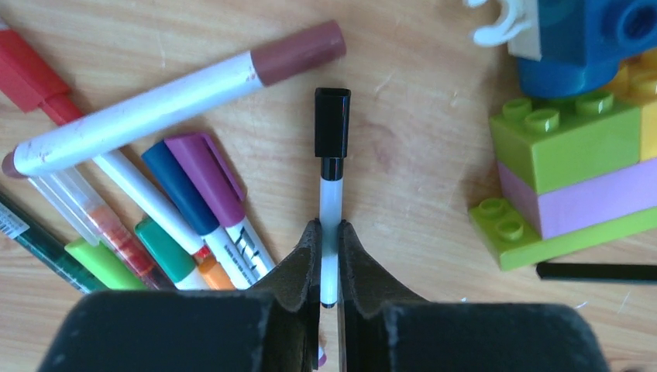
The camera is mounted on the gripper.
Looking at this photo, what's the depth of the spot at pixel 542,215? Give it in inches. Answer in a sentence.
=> The spot at pixel 542,215 appears at a camera distance of 4.5 inches.
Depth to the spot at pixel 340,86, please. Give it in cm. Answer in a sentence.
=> The camera sees the spot at pixel 340,86 at a depth of 12.3 centimeters.
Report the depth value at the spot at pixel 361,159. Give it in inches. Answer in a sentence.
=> The camera sees the spot at pixel 361,159 at a depth of 5.4 inches.
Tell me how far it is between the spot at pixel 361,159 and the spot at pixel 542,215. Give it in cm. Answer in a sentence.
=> The distance separating the spot at pixel 361,159 and the spot at pixel 542,215 is roughly 6.8 centimeters.
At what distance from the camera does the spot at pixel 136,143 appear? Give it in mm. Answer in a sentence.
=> From the viewpoint of this photo, the spot at pixel 136,143 is 132 millimeters away.
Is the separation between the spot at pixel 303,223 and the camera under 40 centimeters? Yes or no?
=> Yes.
